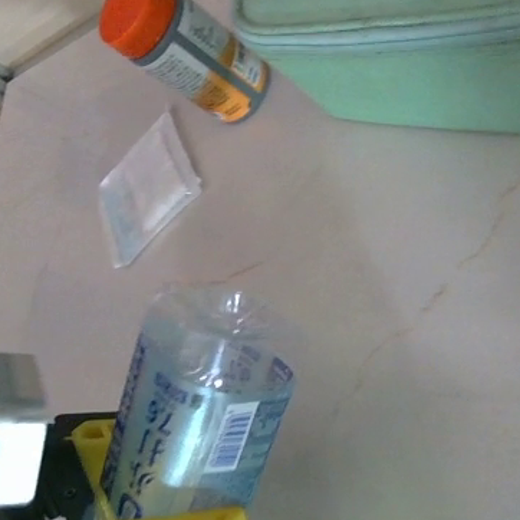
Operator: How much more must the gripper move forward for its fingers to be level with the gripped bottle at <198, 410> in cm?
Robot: 9.5 cm from the fingertips.
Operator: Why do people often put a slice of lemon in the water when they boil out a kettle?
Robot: The acid in the lemon helps dissolve the limescale that builds up inside.
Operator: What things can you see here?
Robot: I can see a clear plastic bottle, a small clear packet, a container with an orange lid, part of a green zippered case, and parts of a yellow and black gripper.
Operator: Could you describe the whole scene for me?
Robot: This is a view of a pale surface with faint reddish-brown vein-like lines running across it. A clear plastic bottle with blue lettering and a barcode is at the bottom by a yellow and black gripper, and a small clear packet lies further up. At the top are a container with an orange lid and part of a green case.
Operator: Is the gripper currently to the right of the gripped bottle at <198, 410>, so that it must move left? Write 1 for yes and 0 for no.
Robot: 1
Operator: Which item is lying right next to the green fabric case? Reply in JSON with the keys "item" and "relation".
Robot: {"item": "container with an orange lid", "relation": "next to the green fabric case"}
